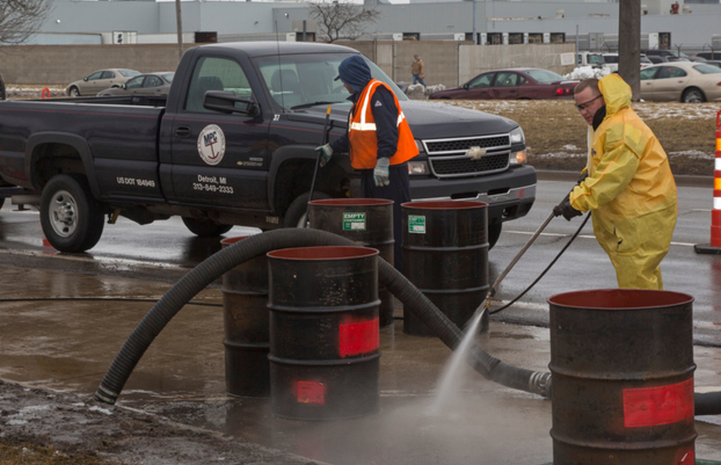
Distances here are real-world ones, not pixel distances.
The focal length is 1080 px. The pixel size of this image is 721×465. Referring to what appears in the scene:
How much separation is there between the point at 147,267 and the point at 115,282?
3.15ft

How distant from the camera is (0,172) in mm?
12107

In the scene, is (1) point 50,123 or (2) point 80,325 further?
(1) point 50,123

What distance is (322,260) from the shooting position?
5.54m

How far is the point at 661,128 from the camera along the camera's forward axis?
21.7 m

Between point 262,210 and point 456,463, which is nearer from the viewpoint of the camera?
point 456,463

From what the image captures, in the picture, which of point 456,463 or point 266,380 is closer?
point 456,463

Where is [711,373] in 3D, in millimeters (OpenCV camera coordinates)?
(2085, 841, 6487)

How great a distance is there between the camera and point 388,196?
28.8ft

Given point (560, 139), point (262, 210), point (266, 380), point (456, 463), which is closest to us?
point (456, 463)

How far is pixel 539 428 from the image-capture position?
18.2ft

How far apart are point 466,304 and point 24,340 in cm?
316

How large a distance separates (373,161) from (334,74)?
193cm

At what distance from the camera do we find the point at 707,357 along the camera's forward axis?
692 centimetres

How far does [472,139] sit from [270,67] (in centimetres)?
201

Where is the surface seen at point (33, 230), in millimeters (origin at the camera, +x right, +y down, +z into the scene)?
(-4225, -30, 13914)

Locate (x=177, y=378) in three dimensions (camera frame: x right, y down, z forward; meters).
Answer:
(-1.14, 0.91, 6.72)

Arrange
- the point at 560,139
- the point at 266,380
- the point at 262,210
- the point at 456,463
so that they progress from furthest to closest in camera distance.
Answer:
the point at 560,139, the point at 262,210, the point at 266,380, the point at 456,463

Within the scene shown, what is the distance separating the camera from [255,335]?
6233mm

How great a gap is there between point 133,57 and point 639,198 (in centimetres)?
5503

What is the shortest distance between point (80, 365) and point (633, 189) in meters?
3.63

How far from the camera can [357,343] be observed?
223 inches

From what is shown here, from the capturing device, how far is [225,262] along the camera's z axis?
5.62 m
